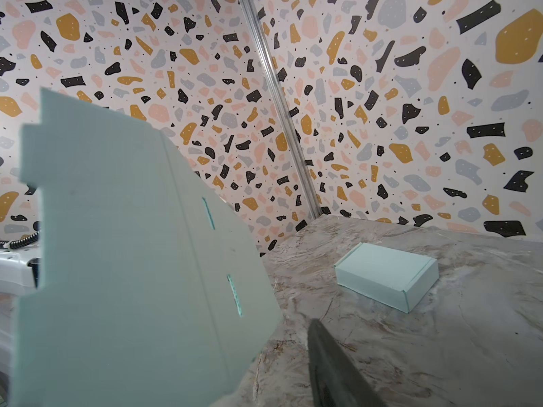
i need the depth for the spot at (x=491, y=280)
around 42.3 centimetres
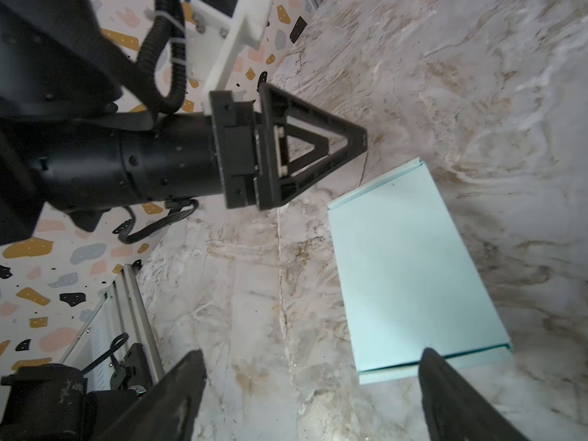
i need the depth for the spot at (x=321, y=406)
around 23.5 centimetres
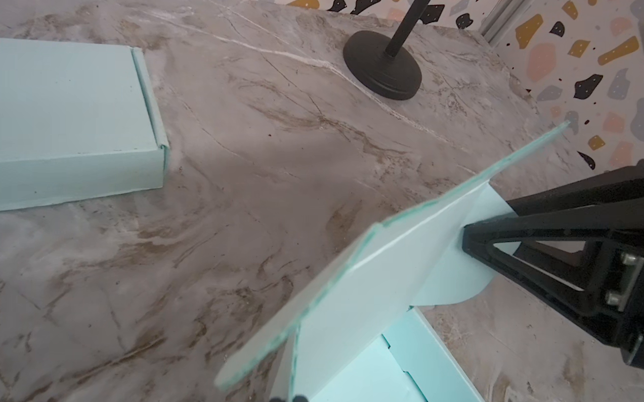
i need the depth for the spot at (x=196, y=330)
around 21.6 centimetres
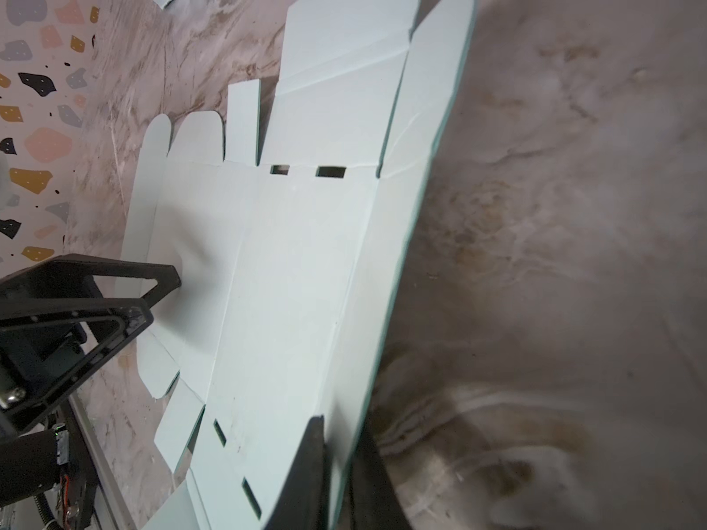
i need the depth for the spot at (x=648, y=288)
around 8.0 centimetres
